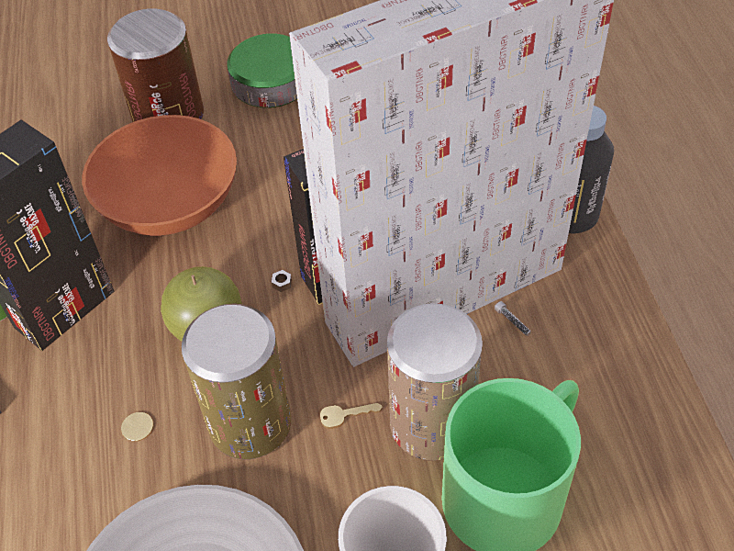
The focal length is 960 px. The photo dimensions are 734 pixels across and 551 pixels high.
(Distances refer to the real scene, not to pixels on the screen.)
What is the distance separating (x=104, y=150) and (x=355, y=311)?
32.7cm

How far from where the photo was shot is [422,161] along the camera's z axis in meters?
0.65

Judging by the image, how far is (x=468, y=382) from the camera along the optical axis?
0.67m

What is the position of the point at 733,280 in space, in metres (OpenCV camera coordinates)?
(0.707, 0.010, 1.859)

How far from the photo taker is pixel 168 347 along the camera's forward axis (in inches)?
32.21

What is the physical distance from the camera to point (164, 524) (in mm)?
706

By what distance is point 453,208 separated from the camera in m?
0.71

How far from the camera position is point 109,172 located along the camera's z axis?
0.92 metres

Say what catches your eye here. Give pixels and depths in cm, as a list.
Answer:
- box (442, 151): 65.4 cm
- can (155, 65): 89.8 cm
- bolt (511, 318): 81.6 cm

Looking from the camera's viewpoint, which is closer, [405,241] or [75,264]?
[405,241]

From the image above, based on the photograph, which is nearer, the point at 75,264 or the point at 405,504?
the point at 405,504

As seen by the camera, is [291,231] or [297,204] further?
[291,231]

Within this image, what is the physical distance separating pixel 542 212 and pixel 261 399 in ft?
0.89

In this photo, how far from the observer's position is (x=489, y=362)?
797mm

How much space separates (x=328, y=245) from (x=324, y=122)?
136mm

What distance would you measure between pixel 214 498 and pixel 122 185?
34.9 cm

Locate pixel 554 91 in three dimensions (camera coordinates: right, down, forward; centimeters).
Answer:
(13.0, -12.8, 66.8)

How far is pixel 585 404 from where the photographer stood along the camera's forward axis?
0.77 meters
